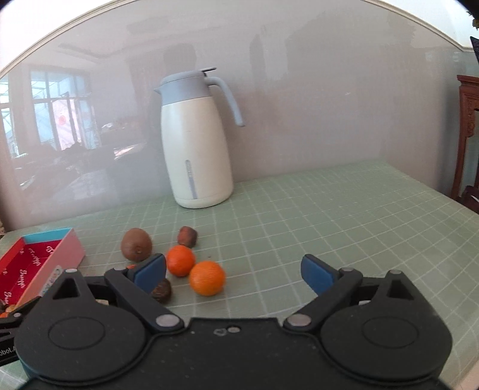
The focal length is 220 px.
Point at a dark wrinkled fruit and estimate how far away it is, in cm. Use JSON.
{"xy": [162, 293], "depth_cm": 21.8}
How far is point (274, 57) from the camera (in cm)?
43.7
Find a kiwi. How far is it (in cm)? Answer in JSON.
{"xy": [137, 245], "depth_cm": 28.1}
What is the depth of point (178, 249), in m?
0.263
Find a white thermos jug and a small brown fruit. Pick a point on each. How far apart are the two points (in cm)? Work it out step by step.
White thermos jug: at (195, 149), depth ≈ 38.3 cm
Small brown fruit: at (187, 236), depth ≈ 30.7 cm
Difference across the image ≈ 14.1 cm
Depth difference = 38.3 − 30.7 = 7.6 cm
Total distance = √(difference across the image² + depth difference²) = √(14.1² + 7.6²) = 16.0 cm
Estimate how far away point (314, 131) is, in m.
0.519
